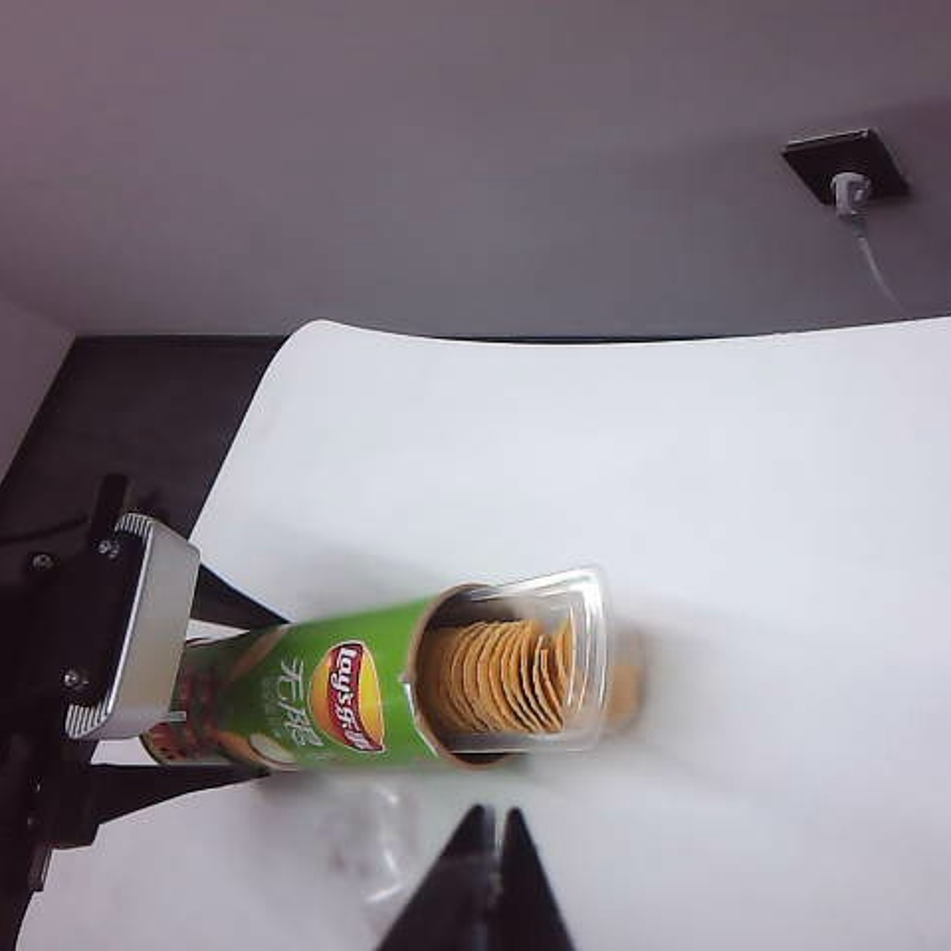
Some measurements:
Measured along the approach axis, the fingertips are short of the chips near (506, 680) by 0.15 meters.
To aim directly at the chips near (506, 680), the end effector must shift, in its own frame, down.
